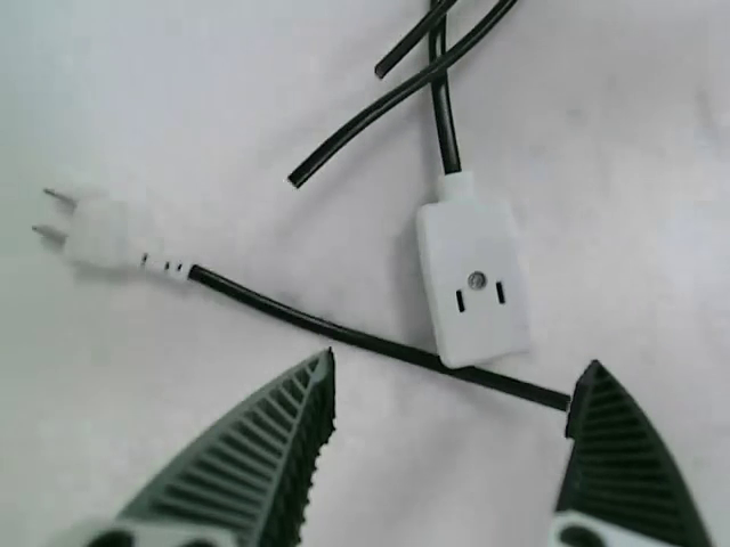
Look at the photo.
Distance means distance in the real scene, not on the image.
Estimate the distance that separates the spot at pixel 564,218 and the spot at pixel 203,27. Answer: approx. 11.0 cm
Estimate the distance that separates the spot at pixel 599,103 and the loose white two-prong plug at 100,236. Answer: approx. 14.3 cm
Estimate the distance that separates the spot at pixel 113,57 and the spot at pixel 88,143. Answer: approx. 2.4 cm
Estimate the distance that separates the spot at pixel 357,82 and the spot at pixel 261,96. Answer: approx. 2.6 cm
In this photo, does the spot at pixel 599,103 lie less than 32 cm from the point the shot was taken from? Answer: yes
For this image, is the loose white two-prong plug at 100,236 less than 20 cm away from the camera? Answer: yes
From where this photo was taken, how far away is the spot at pixel 261,96? Answer: approx. 14.0 cm
How far back from the lens is the spot at pixel 357,82? Answer: approx. 13.8 cm
